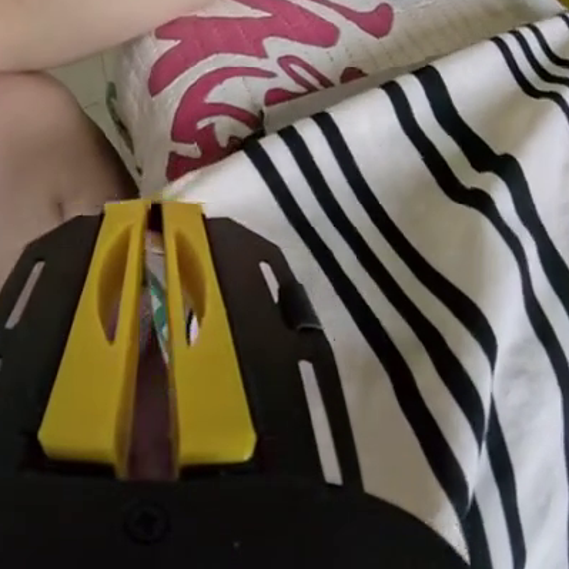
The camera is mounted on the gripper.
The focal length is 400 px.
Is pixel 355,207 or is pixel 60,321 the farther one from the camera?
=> pixel 355,207
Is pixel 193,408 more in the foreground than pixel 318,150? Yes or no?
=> yes
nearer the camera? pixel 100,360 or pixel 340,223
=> pixel 100,360
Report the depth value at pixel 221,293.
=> 89 millimeters
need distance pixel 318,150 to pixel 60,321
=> 141 millimeters
